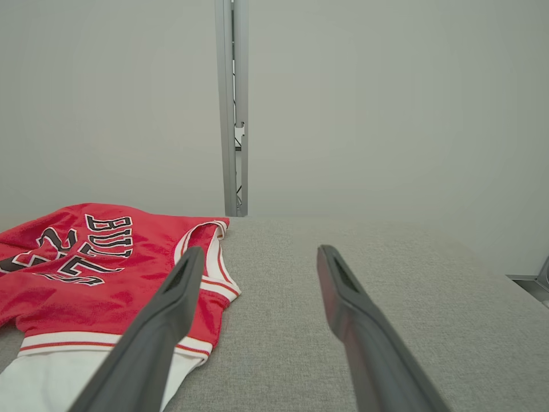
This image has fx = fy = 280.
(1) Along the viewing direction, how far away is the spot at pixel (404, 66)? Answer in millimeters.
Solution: Roughly 669 mm.
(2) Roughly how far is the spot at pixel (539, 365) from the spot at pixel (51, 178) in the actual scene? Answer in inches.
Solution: Roughly 39.6 in.
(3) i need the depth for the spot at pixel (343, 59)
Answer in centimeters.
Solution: Roughly 66.0 cm.
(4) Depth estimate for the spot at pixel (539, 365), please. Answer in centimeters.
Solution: Roughly 25.6 cm.
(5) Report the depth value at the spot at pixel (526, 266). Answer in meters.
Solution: Roughly 0.921 m.
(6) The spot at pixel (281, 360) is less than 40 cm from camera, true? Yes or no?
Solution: Yes.
